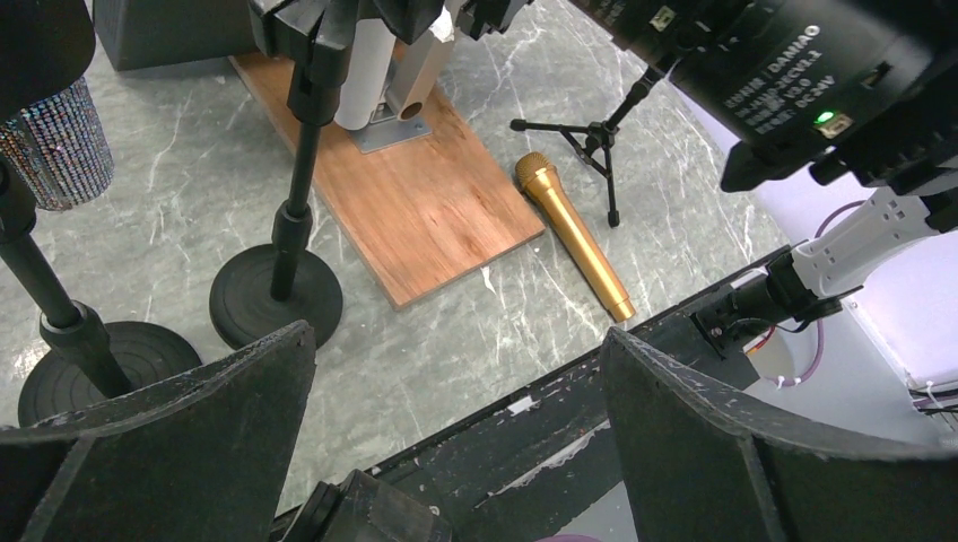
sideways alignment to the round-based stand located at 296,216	11.3 centimetres left
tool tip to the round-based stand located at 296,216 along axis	14.8 centimetres
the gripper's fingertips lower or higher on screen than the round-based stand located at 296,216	lower
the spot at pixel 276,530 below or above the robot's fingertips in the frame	below
